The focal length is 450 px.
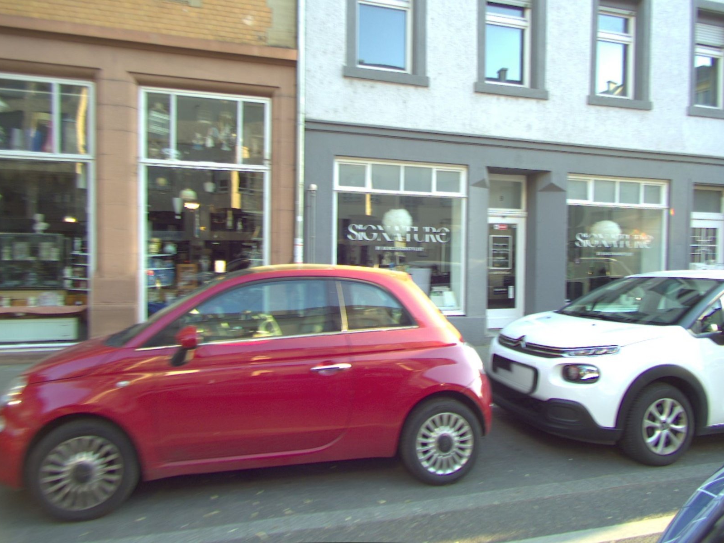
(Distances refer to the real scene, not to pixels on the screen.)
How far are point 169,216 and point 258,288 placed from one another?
616 inches

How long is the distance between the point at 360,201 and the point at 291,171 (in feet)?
18.1

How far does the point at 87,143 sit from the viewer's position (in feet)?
20.8

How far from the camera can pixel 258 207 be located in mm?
7516

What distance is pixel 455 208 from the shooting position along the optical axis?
8.30 metres

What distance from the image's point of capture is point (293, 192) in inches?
276

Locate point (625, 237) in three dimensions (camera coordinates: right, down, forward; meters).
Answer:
(6.02, -0.76, 10.44)

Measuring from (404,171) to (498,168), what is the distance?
1909mm

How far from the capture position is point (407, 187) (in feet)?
24.9

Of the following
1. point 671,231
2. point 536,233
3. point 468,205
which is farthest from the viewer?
point 671,231

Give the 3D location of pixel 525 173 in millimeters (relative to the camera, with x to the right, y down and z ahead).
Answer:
(3129, -1813, 8683)

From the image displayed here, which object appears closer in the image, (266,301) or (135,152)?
(266,301)

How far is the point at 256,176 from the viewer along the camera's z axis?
7.49 m

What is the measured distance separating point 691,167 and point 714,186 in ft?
2.76

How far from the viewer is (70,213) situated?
21.8 ft

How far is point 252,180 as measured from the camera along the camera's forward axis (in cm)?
757

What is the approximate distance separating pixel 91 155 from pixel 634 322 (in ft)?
22.8

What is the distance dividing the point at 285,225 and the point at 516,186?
4592 mm

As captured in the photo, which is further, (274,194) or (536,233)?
(536,233)

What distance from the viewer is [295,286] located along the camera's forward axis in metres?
3.13

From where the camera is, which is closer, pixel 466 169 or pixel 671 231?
pixel 466 169

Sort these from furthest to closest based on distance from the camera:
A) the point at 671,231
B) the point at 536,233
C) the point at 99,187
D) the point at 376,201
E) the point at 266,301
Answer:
the point at 376,201, the point at 671,231, the point at 536,233, the point at 99,187, the point at 266,301

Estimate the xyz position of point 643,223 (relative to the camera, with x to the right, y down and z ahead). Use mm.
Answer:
(6117, -996, 9928)
